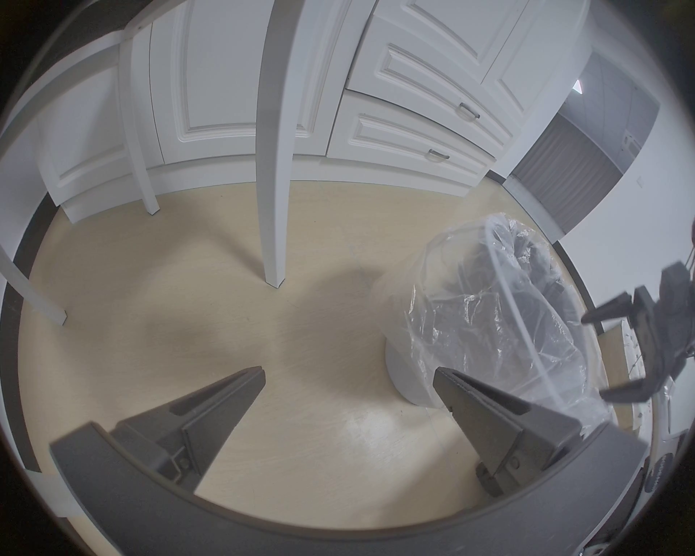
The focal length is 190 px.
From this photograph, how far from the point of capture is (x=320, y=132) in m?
0.385

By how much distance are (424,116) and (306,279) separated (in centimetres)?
54.8

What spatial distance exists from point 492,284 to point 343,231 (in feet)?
1.181

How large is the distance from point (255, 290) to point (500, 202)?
70.06 inches

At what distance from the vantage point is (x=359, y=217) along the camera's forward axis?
0.479m

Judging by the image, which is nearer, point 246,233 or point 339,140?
point 246,233

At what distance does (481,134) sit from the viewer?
48.1cm

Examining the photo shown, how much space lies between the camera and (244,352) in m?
0.242

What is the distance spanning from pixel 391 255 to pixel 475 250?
0.305m

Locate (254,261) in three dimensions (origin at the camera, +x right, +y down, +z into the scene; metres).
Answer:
(-0.170, -0.033, 0.323)

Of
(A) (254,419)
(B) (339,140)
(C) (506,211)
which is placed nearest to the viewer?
(A) (254,419)

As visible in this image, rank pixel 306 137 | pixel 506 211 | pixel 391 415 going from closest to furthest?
pixel 391 415 < pixel 306 137 < pixel 506 211

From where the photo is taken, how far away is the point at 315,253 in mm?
374

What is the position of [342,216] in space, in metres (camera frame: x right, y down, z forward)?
(-0.010, -0.158, 0.462)

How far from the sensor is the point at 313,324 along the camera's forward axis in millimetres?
297

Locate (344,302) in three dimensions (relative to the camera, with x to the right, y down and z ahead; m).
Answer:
(-0.004, 0.041, 0.336)

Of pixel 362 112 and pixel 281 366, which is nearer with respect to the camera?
pixel 281 366

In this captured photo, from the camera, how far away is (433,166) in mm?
595

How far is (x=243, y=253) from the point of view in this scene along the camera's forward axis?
32.4 centimetres

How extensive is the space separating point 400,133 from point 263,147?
0.501 meters

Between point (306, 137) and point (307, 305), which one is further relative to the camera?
point (306, 137)

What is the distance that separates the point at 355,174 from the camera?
54.7 centimetres

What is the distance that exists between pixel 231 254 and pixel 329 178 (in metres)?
0.372
